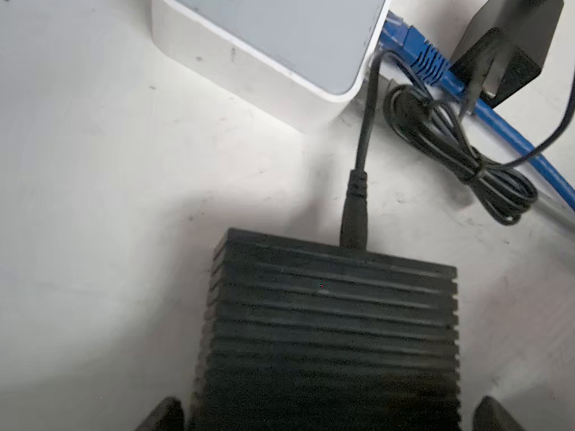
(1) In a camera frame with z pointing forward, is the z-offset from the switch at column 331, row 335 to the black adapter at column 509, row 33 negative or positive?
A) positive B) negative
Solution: A
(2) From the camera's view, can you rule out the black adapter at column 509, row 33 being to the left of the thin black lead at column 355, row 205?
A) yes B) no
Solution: A
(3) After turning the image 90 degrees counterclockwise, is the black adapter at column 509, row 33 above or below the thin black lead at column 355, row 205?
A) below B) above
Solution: B
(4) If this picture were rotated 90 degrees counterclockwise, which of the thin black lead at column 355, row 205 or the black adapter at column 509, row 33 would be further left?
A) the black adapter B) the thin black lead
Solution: A
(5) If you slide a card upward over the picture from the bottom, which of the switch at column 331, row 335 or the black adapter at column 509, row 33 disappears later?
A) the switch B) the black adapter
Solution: B
